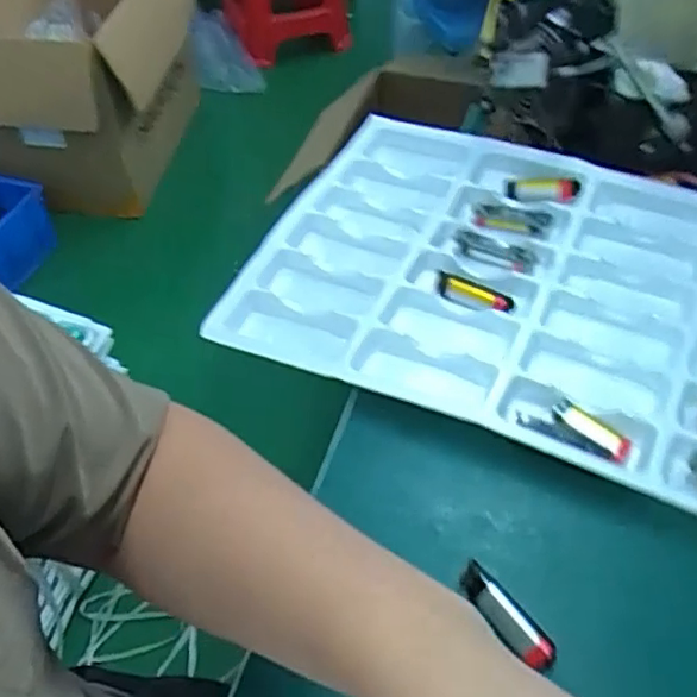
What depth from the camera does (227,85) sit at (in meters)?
2.534

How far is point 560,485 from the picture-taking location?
477mm

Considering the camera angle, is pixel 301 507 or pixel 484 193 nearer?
pixel 301 507

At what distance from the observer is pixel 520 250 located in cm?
62.5

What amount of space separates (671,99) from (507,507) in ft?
1.324

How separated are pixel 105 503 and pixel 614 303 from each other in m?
0.427

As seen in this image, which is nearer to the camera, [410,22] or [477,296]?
[477,296]

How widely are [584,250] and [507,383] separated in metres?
0.181

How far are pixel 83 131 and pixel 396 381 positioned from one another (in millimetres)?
1592

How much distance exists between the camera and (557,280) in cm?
58.6

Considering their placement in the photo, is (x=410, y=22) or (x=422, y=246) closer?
(x=422, y=246)

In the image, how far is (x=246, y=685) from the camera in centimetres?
39.4

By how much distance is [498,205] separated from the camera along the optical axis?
2.191 ft

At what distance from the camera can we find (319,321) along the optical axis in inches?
22.72

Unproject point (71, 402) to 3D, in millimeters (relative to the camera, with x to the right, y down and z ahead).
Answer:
(-120, 23, 317)

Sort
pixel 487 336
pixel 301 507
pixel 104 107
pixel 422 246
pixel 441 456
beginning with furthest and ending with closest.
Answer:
1. pixel 104 107
2. pixel 422 246
3. pixel 487 336
4. pixel 441 456
5. pixel 301 507

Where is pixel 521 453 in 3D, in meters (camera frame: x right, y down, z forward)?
(0.116, 0.070, 0.489)

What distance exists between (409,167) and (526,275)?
0.195 m

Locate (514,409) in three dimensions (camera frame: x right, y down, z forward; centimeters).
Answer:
(11.5, 4.2, 50.5)

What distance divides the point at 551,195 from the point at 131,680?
0.537m

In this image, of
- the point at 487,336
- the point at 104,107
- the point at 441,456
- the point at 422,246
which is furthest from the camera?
the point at 104,107

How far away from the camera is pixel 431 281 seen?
0.611 m

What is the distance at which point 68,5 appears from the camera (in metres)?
2.213
